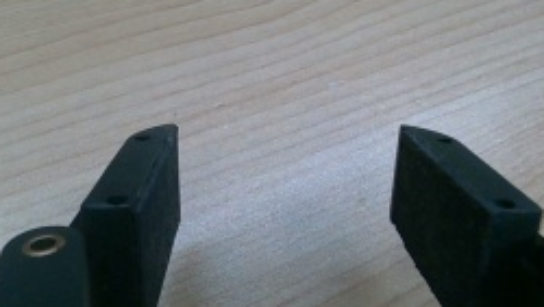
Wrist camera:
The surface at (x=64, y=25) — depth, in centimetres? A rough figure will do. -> approximately 16 centimetres
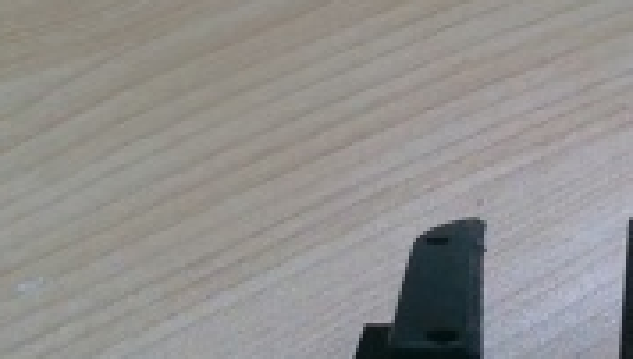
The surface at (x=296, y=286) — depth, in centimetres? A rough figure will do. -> approximately 15 centimetres
